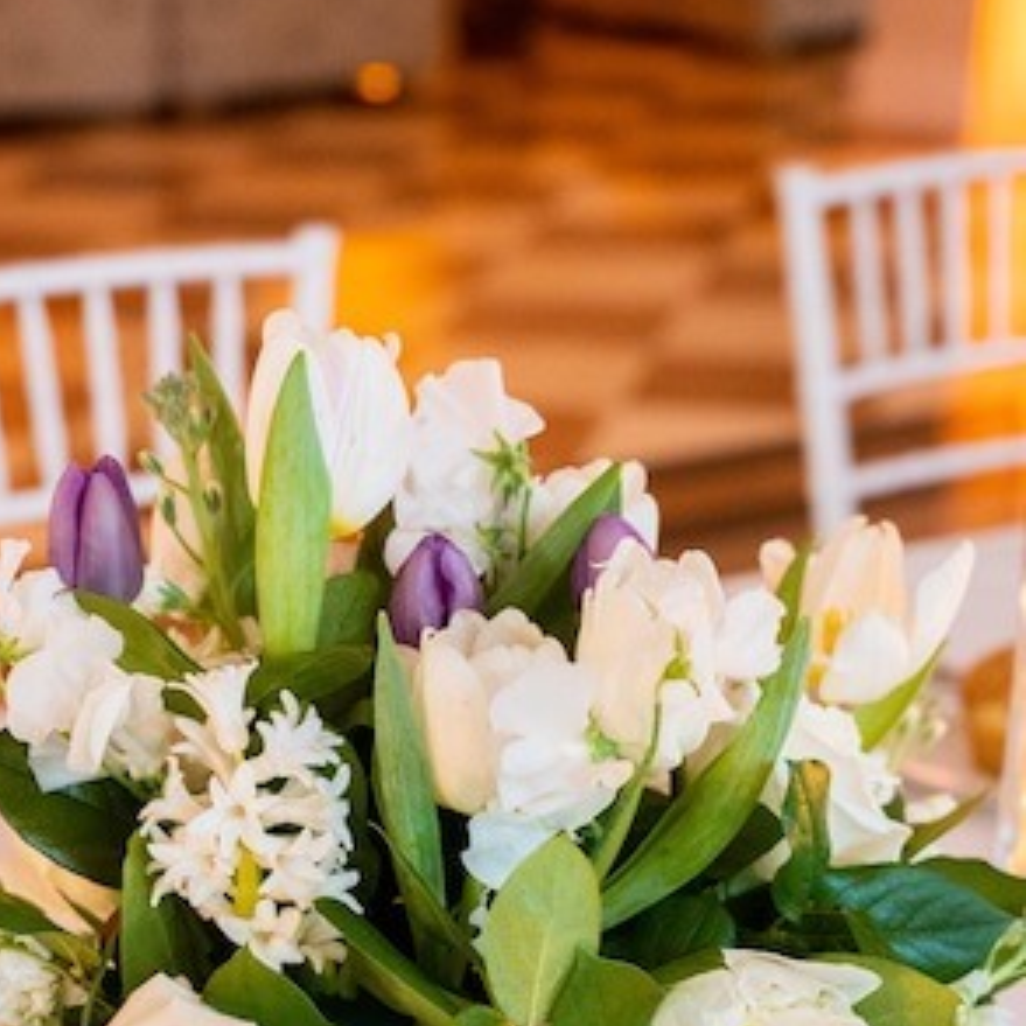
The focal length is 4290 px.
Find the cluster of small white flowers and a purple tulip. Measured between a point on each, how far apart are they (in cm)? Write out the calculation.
Cluster of small white flowers: at (253, 821), depth ≈ 123.9 cm
Purple tulip: at (96, 530), depth ≈ 134.3 cm
Offset in the image plane ≈ 10.4 cm
Depth offset = 134.3 - 123.9 = 10.4 cm
Straight-line distance = √(offset in the image plane² + depth offset²) = √(10.4² + 10.4²) = 14.7 cm
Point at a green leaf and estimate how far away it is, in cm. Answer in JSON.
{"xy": [712, 796], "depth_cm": 127.8}
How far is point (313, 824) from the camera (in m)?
1.245
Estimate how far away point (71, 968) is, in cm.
131.6
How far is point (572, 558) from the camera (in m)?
1.351
